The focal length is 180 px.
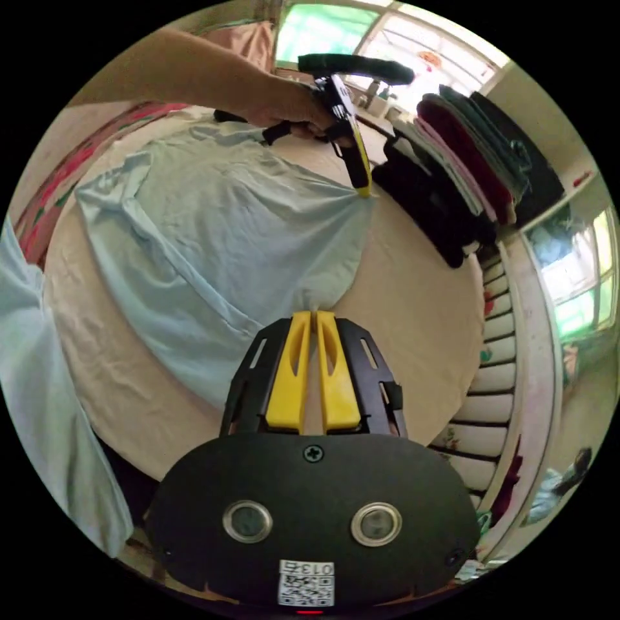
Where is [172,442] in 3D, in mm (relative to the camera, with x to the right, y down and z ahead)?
(-162, 151, 145)

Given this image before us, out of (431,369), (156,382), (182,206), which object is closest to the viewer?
(156,382)

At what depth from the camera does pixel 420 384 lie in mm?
273

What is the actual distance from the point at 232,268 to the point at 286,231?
101 millimetres

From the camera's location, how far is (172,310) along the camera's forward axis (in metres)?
0.18

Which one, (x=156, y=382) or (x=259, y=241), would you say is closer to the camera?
(x=156, y=382)

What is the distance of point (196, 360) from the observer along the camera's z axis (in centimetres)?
17.9

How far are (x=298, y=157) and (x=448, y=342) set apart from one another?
1.779ft

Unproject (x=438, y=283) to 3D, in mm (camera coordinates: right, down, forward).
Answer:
(308, -74, 362)

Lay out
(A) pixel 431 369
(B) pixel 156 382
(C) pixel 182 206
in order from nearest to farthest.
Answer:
(B) pixel 156 382 < (C) pixel 182 206 < (A) pixel 431 369

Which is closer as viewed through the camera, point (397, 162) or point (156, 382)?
point (156, 382)

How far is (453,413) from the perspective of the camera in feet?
0.94

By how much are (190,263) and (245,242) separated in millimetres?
80

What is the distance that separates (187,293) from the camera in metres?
0.19

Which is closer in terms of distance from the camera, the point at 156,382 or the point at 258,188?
the point at 156,382

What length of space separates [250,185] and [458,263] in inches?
21.40

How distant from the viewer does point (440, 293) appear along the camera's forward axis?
0.35m

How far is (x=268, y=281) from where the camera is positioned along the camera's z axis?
0.23m

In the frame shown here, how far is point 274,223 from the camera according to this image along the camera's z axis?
9.98 inches

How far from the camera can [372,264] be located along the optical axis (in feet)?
0.99

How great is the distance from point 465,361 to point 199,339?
1.783ft

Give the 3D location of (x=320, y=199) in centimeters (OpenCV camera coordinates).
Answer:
(2.2, -21.3, 29.6)

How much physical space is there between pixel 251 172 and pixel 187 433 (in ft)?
1.40
